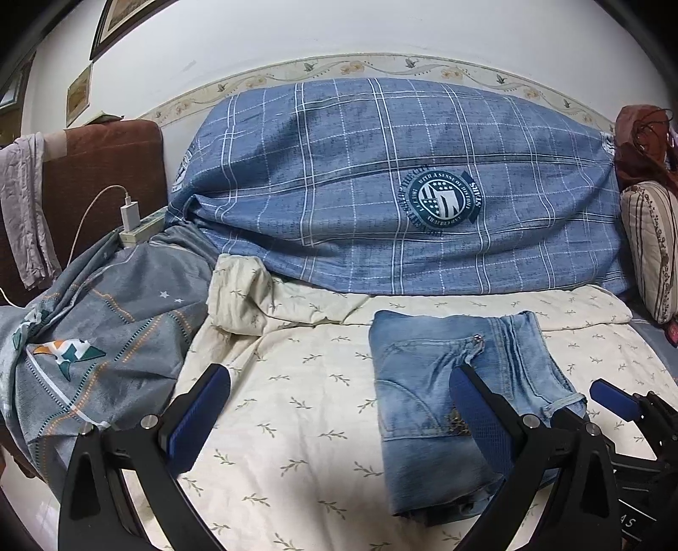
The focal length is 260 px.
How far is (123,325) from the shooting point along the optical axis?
0.795ft

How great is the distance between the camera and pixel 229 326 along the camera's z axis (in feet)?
1.079

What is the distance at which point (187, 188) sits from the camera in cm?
43.1

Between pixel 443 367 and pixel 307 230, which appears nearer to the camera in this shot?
pixel 443 367

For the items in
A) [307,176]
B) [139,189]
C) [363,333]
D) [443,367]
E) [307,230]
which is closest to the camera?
[443,367]

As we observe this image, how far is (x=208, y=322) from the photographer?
0.330 metres

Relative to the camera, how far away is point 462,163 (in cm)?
41.4

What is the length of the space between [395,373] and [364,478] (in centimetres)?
10.2

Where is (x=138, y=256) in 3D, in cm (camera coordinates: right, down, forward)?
(-35.1, -6.3, 35.7)

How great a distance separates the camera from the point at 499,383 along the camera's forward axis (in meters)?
0.197

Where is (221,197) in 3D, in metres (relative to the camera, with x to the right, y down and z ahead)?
(-0.239, -0.193, 0.471)

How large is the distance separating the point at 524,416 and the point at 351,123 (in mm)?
510

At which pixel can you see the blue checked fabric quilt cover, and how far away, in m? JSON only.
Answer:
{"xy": [339, 190], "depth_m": 0.453}

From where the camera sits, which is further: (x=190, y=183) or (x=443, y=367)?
(x=190, y=183)

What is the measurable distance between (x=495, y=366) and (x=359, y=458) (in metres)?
0.155

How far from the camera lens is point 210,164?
421 millimetres

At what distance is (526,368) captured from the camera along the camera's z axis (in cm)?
20.8

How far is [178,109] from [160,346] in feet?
2.935
